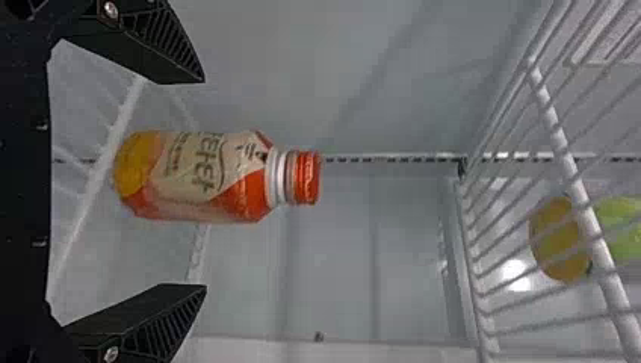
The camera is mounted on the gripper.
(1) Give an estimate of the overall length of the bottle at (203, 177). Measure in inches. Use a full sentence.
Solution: The maximum extent of the bottle at (203, 177) is roughly 5 inches.
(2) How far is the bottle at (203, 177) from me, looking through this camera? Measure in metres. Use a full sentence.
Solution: The depth of the bottle at (203, 177) is 0.20 metres.
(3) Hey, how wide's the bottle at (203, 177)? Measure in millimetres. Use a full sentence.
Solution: The bottle at (203, 177) has a width of 57 millimetres.
